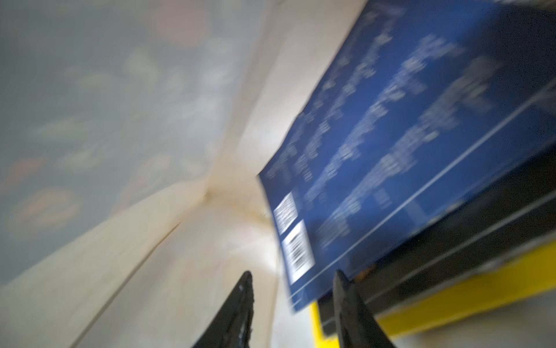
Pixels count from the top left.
I need to know which is nearer the camera, the point at 365,130 or the point at 405,196. Between the point at 365,130 and the point at 405,196, the lens is nearest to the point at 405,196.
distance from camera to the point at 393,180? The point at 393,180 sits 9.6 cm from the camera.
Range to the point at 428,43? Along the camera's viewing axis, the point at 428,43 is 9.4 cm out.
The point at 404,229 or the point at 353,156, farther from camera? Of the pair the point at 404,229 and the point at 353,156, the one farther out is the point at 353,156.
